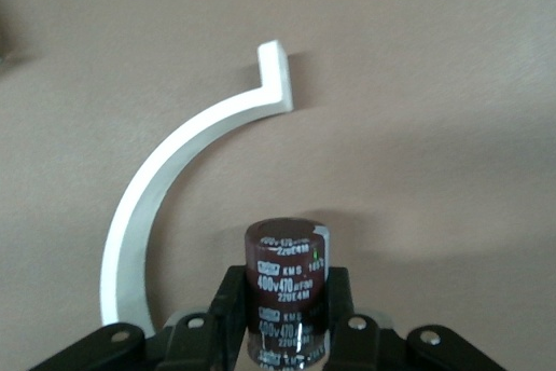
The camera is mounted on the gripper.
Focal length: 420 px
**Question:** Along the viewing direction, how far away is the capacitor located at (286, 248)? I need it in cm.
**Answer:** about 13.5 centimeters

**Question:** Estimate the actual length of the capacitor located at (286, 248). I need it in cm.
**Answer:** about 5.1 centimeters

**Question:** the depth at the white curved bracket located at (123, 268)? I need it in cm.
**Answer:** about 17.1 centimeters

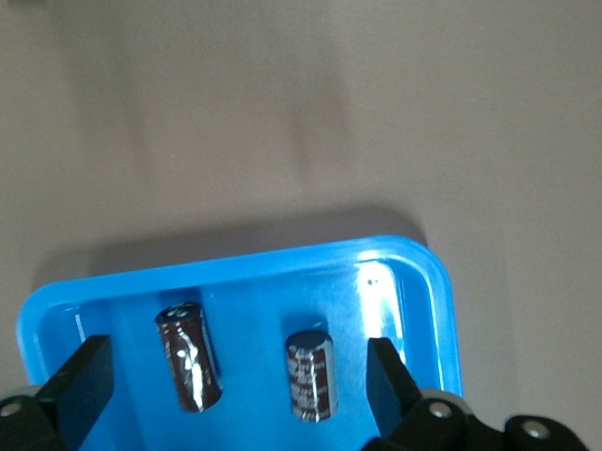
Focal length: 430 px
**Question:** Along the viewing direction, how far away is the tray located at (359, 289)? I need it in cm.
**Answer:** about 27.5 centimeters

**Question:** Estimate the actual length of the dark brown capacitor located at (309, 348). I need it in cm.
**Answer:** about 5.4 centimeters

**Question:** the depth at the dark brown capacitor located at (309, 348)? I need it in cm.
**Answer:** about 25.6 centimeters

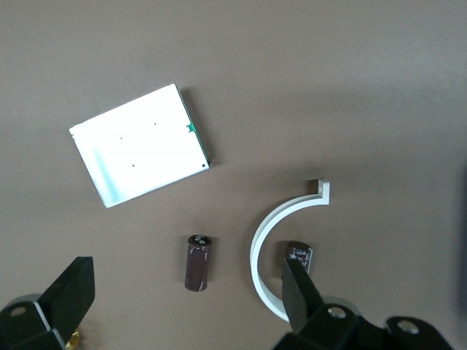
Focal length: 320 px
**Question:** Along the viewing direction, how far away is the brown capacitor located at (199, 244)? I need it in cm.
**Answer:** about 38.6 centimeters

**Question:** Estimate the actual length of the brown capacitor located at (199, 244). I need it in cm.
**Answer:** about 6.8 centimeters

